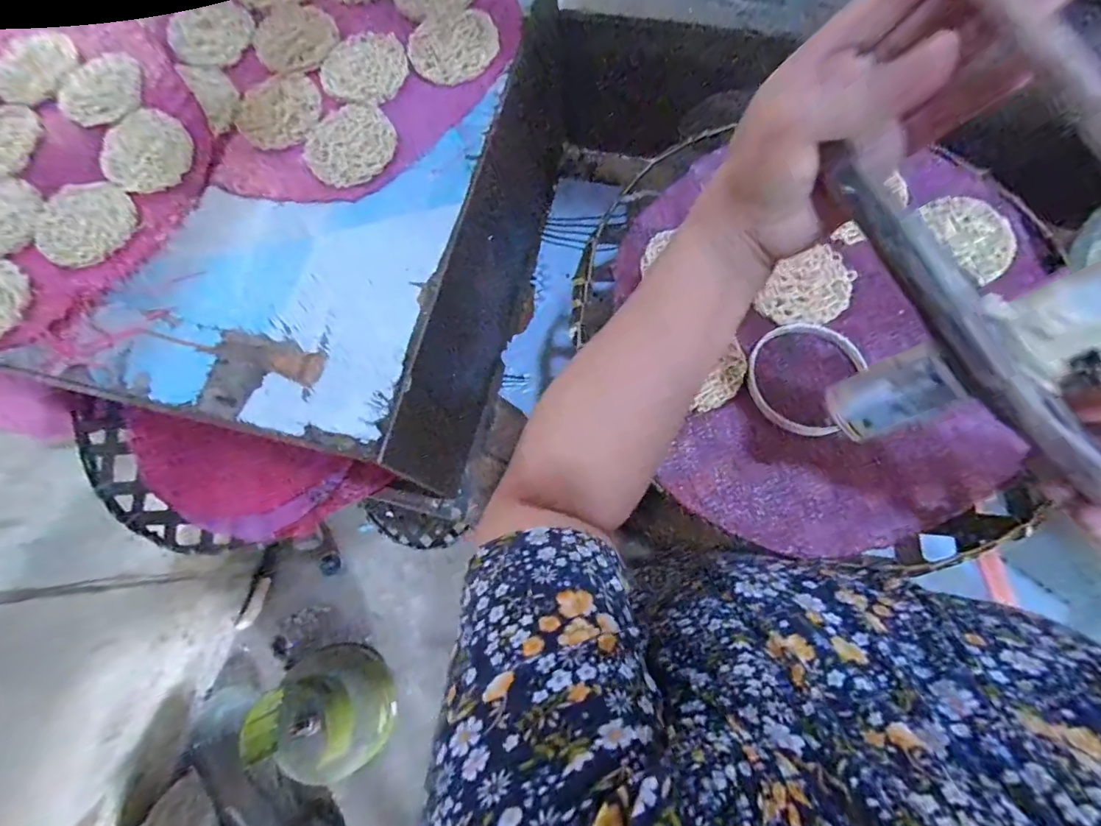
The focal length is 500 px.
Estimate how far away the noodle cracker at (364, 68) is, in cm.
46.1
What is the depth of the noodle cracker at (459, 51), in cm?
46.1
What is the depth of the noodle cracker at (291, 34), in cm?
48.0
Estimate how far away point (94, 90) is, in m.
0.463
